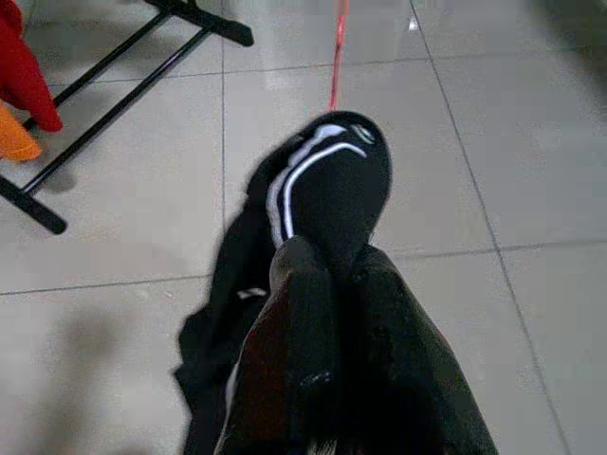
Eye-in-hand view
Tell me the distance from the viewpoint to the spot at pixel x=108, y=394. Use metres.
0.70
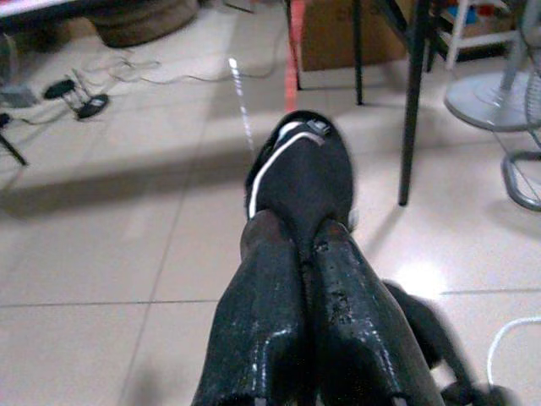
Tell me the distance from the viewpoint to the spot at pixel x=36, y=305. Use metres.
0.98
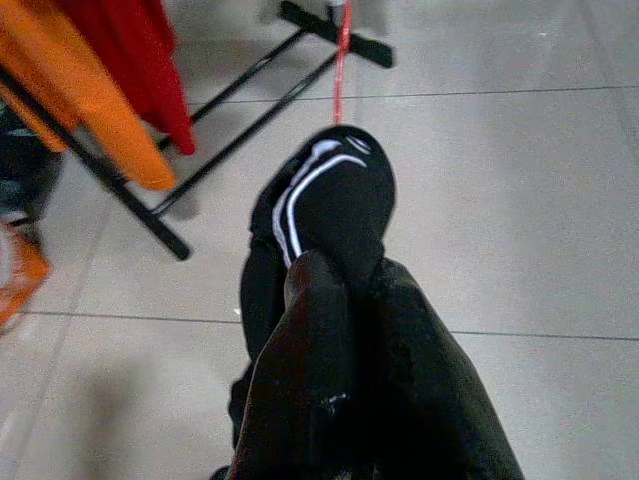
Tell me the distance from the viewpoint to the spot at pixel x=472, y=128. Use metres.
0.87
